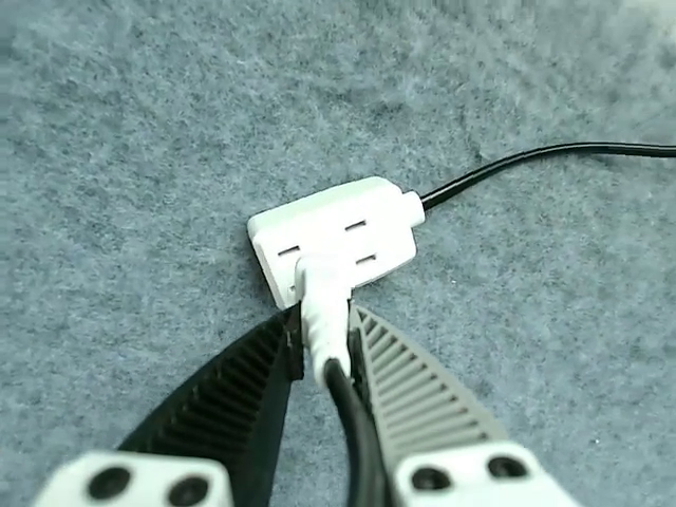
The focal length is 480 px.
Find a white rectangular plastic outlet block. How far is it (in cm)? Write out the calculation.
Position in the image: (360, 221)
Edge pixels: (262, 266), (422, 209)
Span in the image = √((422 − 262)² + (266 − 209)²) = 170 px
Physical span ≈ 5.6 cm
Distance from the camera = focal length × physical span ÷ span in the image = 480 × 5.6 ÷ 170 = 15.8 cm
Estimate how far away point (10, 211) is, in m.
0.14
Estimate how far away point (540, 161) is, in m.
0.18
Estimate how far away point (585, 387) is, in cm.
22.3
